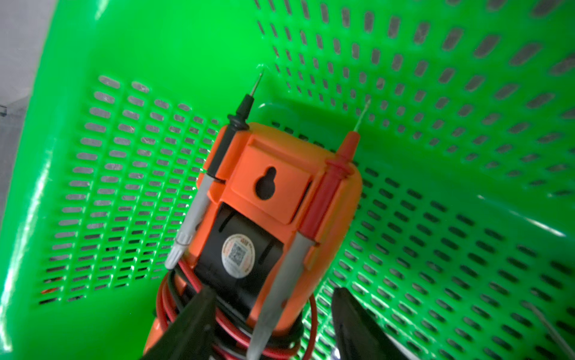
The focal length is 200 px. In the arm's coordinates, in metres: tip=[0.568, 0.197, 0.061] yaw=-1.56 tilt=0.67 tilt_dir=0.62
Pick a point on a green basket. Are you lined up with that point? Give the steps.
Green basket: pixel (156, 78)
Where the gripper would land if it went straight down: (278, 295)
Gap right in the picture ≈ -0.056 m
Gap up in the picture ≈ 0.099 m
Picture right, in the arm's axes = (cos(yaw), sin(yaw)) = (cos(-1.56), sin(-1.56)) = (0.011, -1.000)
Picture up, in the arm's axes = (-sin(yaw), cos(yaw)) = (1.000, 0.011)
Move = gap right * picture right + gap up * picture up = -0.056 * (0.011, -1.000) + 0.099 * (1.000, 0.011) = (0.098, 0.057) m
New position = tip + move = (0.568, 0.197) + (0.098, 0.057) = (0.666, 0.254) m
Length of the move = sqrt(0.098^2 + 0.057^2) = 0.113 m
Lined up (within 0.02 m)? 0.113 >= 0.02, so no
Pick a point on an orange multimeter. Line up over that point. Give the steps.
Orange multimeter: pixel (273, 187)
Where the gripper would land if it went straight down: (278, 295)
Gap right in the picture ≈ -0.001 m
Gap up in the picture ≈ 0.048 m
Picture right, in the arm's axes = (cos(yaw), sin(yaw)) = (cos(-1.56), sin(-1.56)) = (0.011, -1.000)
Picture up, in the arm's axes = (-sin(yaw), cos(yaw)) = (1.000, 0.011)
Move = gap right * picture right + gap up * picture up = -0.001 * (0.011, -1.000) + 0.048 * (1.000, 0.011) = (0.048, 0.002) m
New position = tip + move = (0.568, 0.197) + (0.048, 0.002) = (0.616, 0.199) m
Length of the move = sqrt(0.048^2 + 0.002^2) = 0.048 m
Lined up before moving (within 0.02 m)? 0.048 >= 0.02, so no
